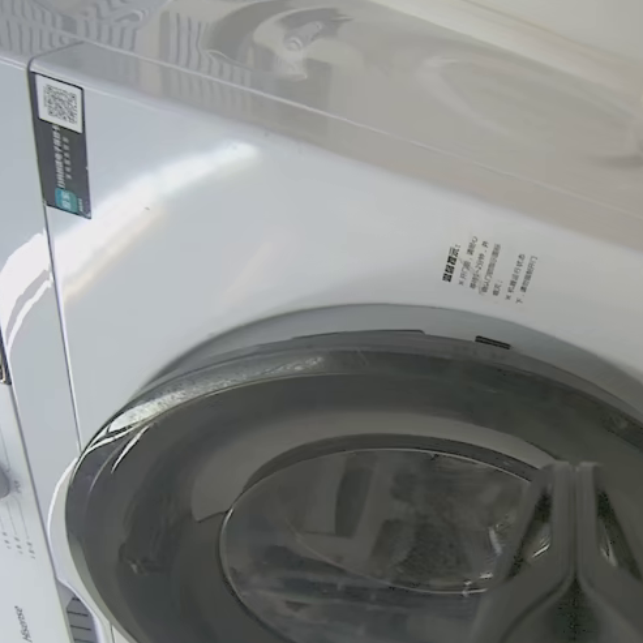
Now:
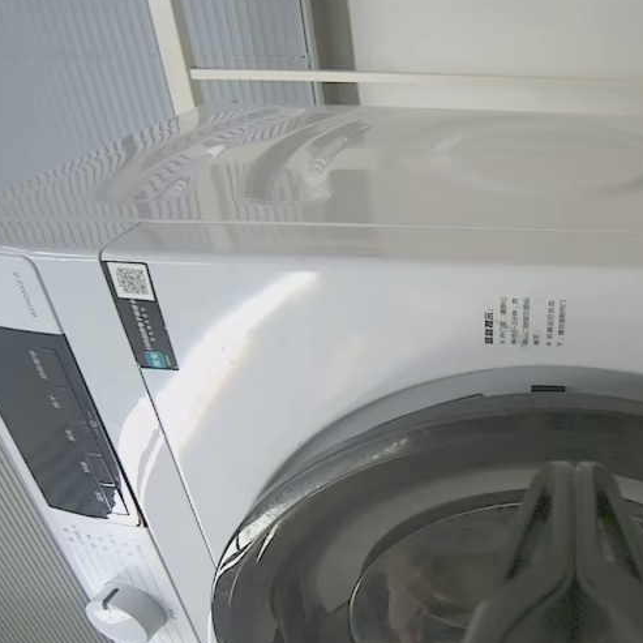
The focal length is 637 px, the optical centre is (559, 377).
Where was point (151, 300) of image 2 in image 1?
[78, 132]
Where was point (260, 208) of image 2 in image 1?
[226, 66]
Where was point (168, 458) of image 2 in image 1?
[52, 313]
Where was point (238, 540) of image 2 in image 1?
[116, 423]
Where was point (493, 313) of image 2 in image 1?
[459, 251]
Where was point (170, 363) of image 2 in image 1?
[82, 208]
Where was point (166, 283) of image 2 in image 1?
[100, 117]
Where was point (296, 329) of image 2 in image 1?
[237, 210]
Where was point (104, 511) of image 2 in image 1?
out of view
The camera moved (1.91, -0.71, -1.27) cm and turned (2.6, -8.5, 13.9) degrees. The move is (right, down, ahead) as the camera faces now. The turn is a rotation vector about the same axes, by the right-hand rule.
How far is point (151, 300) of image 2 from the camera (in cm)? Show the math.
Match in image 1: (78, 132)
Lens distortion: too large to triangulate
Estimated depth ~ 34.5 cm
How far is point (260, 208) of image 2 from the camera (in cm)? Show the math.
Match in image 1: (226, 66)
Lens distortion: too large to triangulate
Estimated depth ~ 39.2 cm
